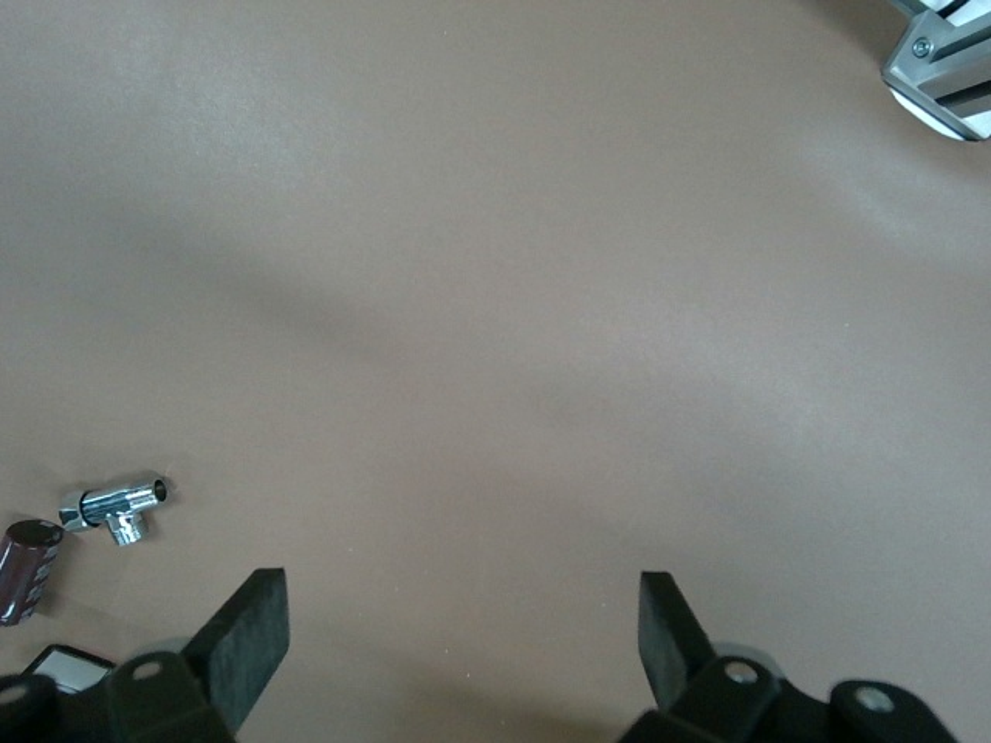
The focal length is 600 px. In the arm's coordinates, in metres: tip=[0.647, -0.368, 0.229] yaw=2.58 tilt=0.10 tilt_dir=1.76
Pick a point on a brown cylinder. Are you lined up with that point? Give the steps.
Brown cylinder: at (28, 565)
Spot straight below the gripper: (459, 415)
Offset right in the image ≈ -0.274 m
Offset up in the image ≈ -0.083 m
Image right, in the arm's axes = (cos(yaw), sin(yaw)) = (cos(2.58), sin(2.58)) = (-0.846, 0.533)
Image up, in the arm's axes = (-sin(yaw), cos(yaw)) = (-0.533, -0.846)
Move = offset right × image right + offset up × image up = -0.274 × (-0.846, 0.533) + (-0.083) × (-0.533, -0.846) = (0.276, -0.076) m
Goal = tip + move = (0.647, -0.368) + (0.276, -0.076) = (0.923, -0.444) m
Length of the move = √(0.276² + (-0.076)²) = 0.286 m
Lined up (within 0.02 m)? 0.286 ≥ 0.02, so no
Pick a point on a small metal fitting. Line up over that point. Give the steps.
Small metal fitting: at (116, 511)
Spot straight below the gripper: (459, 415)
Offset right in the image ≈ -0.218 m
Offset up in the image ≈ -0.051 m
Image right, in the arm's axes = (cos(yaw), sin(yaw)) = (cos(2.58), sin(2.58)) = (-0.846, 0.533)
Image up, in the arm's axes = (-sin(yaw), cos(yaw)) = (-0.533, -0.846)
Move = offset right × image right + offset up × image up = -0.218 × (-0.846, 0.533) + (-0.051) × (-0.533, -0.846) = (0.212, -0.073) m
Goal = tip + move = (0.647, -0.368) + (0.212, -0.073) = (0.859, -0.441) m
Length of the move = √(0.212² + (-0.073)²) = 0.224 m
Lined up already (within 0.02 m)? 0.224 ≥ 0.02, so no
